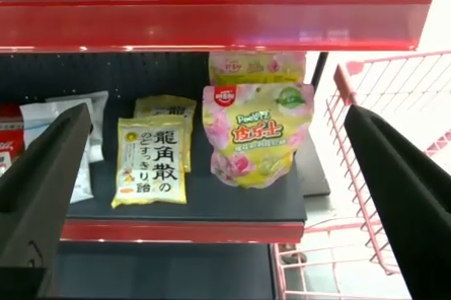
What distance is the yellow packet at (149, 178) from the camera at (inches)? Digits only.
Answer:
23.8
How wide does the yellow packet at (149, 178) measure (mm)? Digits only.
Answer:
121
